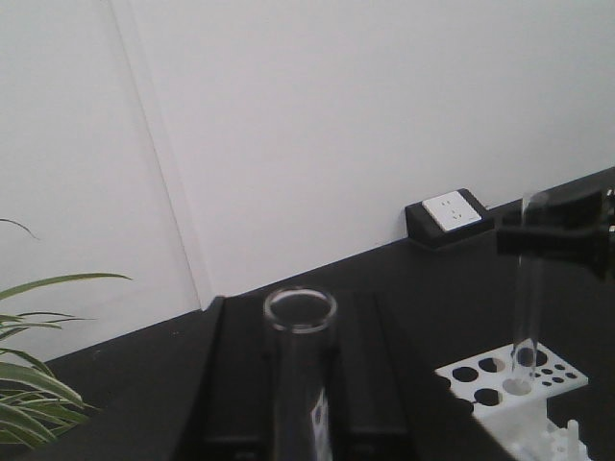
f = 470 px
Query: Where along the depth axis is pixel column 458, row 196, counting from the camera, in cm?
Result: 97.6 cm
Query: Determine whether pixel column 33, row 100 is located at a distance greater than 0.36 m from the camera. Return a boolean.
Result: true
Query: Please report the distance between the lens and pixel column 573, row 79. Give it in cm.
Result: 104.5 cm
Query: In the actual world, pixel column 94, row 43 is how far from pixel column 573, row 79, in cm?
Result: 96.3 cm
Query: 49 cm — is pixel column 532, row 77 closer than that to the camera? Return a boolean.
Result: false
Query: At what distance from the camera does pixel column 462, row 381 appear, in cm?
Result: 43.5 cm
